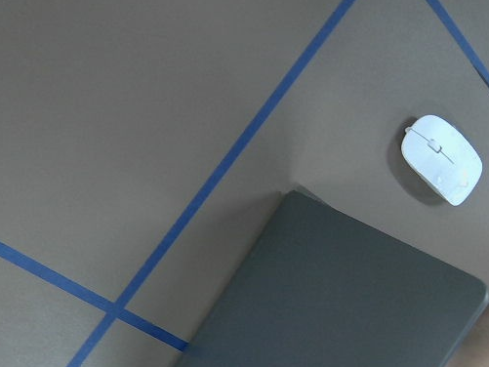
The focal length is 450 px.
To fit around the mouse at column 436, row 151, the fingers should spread 6 cm.
